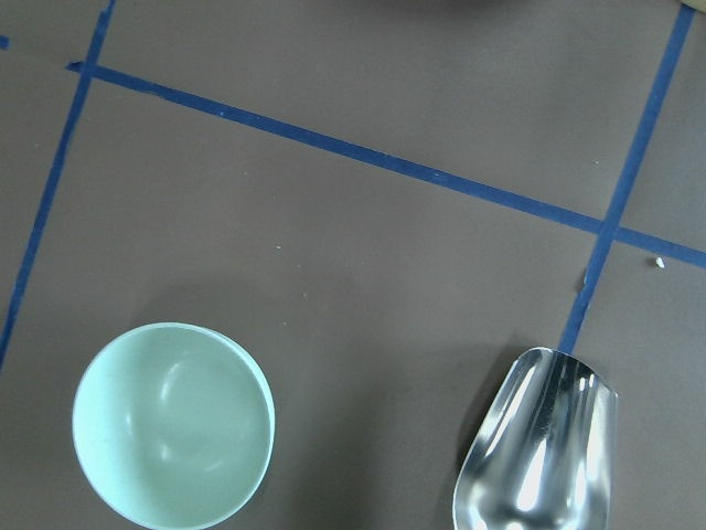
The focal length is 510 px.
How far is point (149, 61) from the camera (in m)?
0.38
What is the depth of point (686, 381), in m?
0.34
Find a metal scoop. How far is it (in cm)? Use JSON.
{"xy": [541, 447], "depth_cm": 33.3}
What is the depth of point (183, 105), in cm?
38.1
